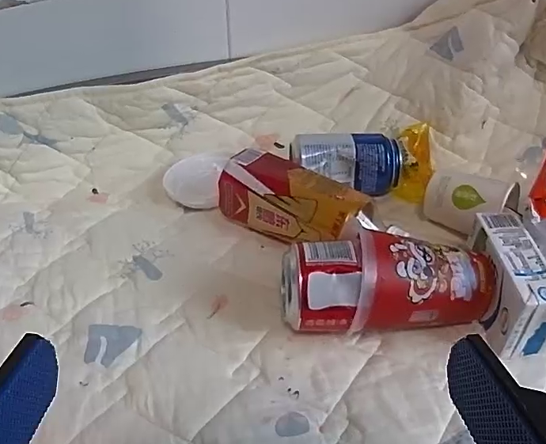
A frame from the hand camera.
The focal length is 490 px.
Prompt: quick check: the surface at (20, 114) or the surface at (392, 252) closer to cam?
Response: The surface at (392, 252)

Prompt: What is the depth value of the surface at (401, 223), in inches? Roughly is fine.
Response: About 19 inches

Prompt: Where along the depth axis is the surface at (43, 297), counting from the camera, in inches? Roughly is fine.
Response: About 16 inches

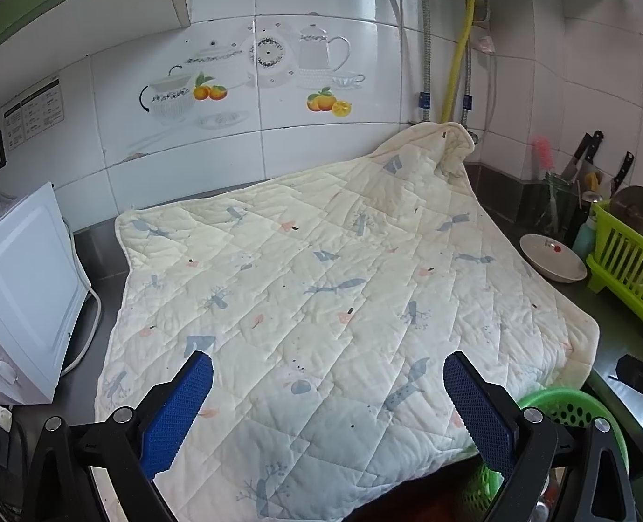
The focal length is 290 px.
Prompt: quick check: the surface at (470, 312) or the surface at (353, 176) closer to cam?
Response: The surface at (470, 312)

Prompt: What is the depth value of the surface at (192, 320), in inches? Roughly is fine.
Response: About 16 inches

Prompt: Where along the depth axis is the surface at (150, 165), counting from the camera, in inches? Roughly is fine.
Response: About 19 inches

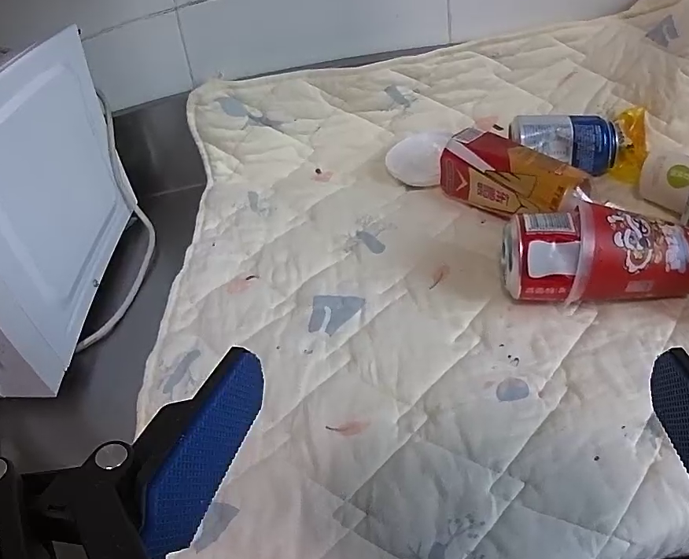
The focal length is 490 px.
Prompt: quick check: the surface at (285, 430) or the surface at (84, 86) closer to cam?
Response: The surface at (285, 430)

Prompt: What is the depth value of the surface at (231, 67), in inches? Roughly is fine.
Response: About 21 inches

Prompt: Where along the depth axis is the surface at (510, 532), counting from the camera, in inches? Roughly is fine.
Response: About 10 inches

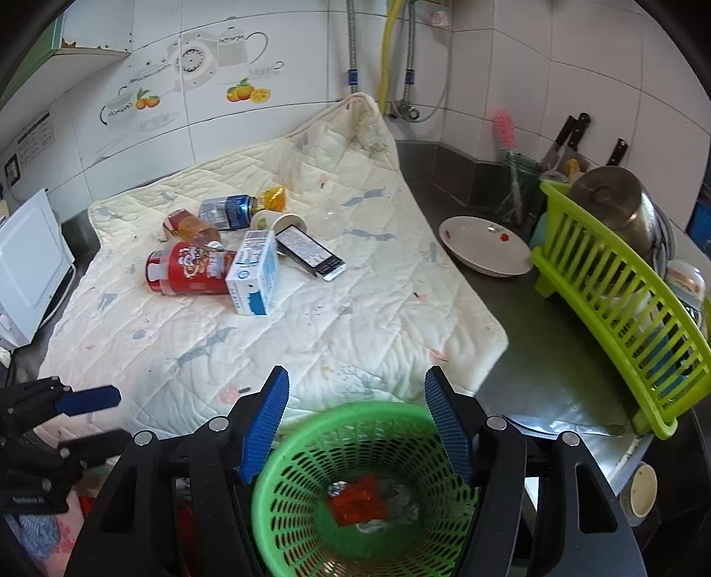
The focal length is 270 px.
Prompt: quick check: the surface at (540, 193) or the surface at (522, 351) closer to cam?
Response: The surface at (522, 351)

Prompt: What is the depth value of the surface at (416, 472), in inches? Roughly is fine.
Response: About 14 inches

Prompt: Where along the depth axis is the surface at (341, 422), counting from the camera, in inches? Roughly is fine.
Response: About 12 inches

